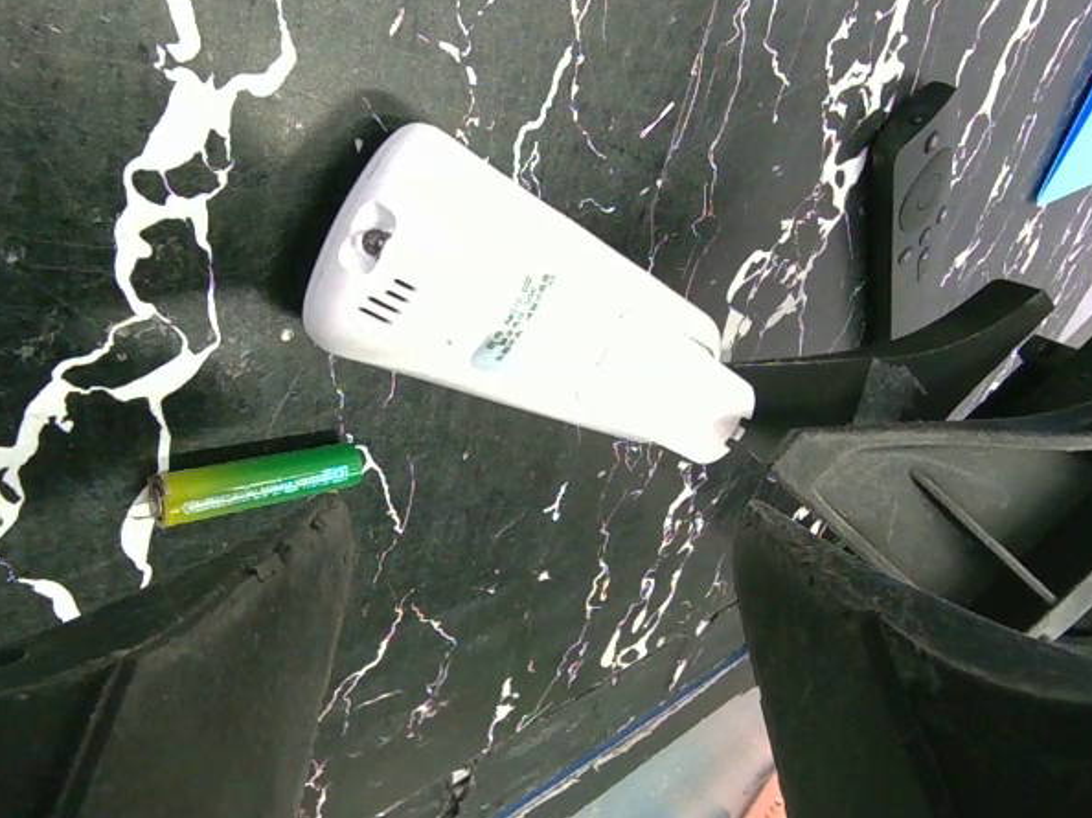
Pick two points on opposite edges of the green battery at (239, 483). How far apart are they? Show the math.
True size ≈ 4.3 cm
Edge pixels: (152, 502), (362, 458)
Size in the image = √((362 − 152)² + (502 − 458)²) = 215 px
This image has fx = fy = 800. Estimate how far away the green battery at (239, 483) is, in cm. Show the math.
Distance = focal length × true size / size in the image = 800 × 4.3 / 215 = 16.0 cm
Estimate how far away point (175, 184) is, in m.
0.128
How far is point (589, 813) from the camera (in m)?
0.474
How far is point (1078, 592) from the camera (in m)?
0.190
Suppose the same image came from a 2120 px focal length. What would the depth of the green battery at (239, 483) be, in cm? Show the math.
Distance = focal length × true size / size in the image = 2120 × 4.3 / 215 = 42.4 cm
